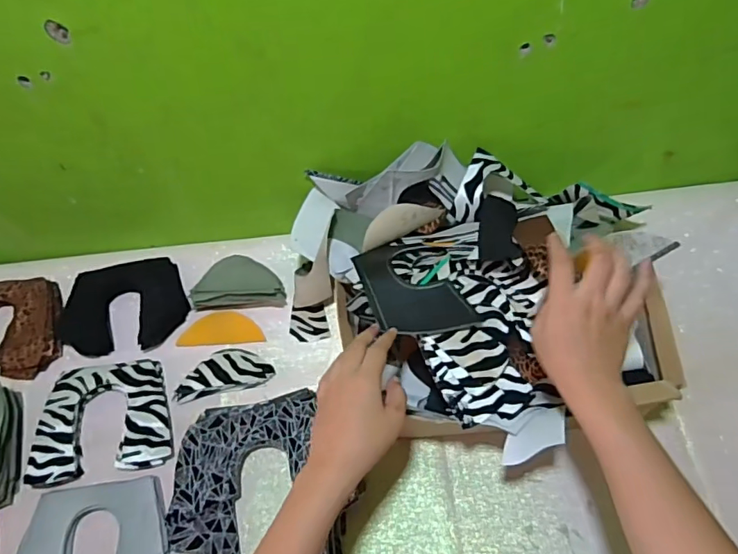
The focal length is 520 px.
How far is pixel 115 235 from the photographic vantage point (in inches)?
29.59

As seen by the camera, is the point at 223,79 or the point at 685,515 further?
the point at 223,79

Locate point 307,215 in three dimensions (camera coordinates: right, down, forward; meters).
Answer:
(-0.080, -0.081, 0.677)

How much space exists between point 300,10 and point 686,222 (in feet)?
1.858

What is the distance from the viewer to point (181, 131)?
23.68 inches

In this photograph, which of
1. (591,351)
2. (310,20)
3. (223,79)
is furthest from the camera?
(223,79)

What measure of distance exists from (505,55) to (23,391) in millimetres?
702

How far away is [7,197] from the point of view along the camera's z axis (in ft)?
2.240

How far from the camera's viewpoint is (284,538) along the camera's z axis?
37.0 centimetres

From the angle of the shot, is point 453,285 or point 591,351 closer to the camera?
point 591,351

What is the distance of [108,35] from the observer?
50.0 centimetres

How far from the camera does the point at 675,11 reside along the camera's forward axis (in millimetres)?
518

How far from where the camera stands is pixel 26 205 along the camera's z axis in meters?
0.697

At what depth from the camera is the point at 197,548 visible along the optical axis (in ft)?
1.785

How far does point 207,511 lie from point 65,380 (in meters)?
0.249

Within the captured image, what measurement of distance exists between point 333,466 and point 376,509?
0.195 meters

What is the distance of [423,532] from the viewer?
547 mm

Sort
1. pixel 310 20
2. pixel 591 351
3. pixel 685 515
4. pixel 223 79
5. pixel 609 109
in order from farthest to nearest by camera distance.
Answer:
pixel 609 109 → pixel 223 79 → pixel 310 20 → pixel 591 351 → pixel 685 515

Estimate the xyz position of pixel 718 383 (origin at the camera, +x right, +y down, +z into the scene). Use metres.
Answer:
(0.405, 0.123, 0.593)

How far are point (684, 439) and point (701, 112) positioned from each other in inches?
15.79

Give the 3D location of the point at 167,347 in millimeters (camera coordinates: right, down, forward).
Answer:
(-262, 91, 677)

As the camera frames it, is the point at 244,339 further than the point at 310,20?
Yes

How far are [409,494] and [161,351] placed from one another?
0.360 m
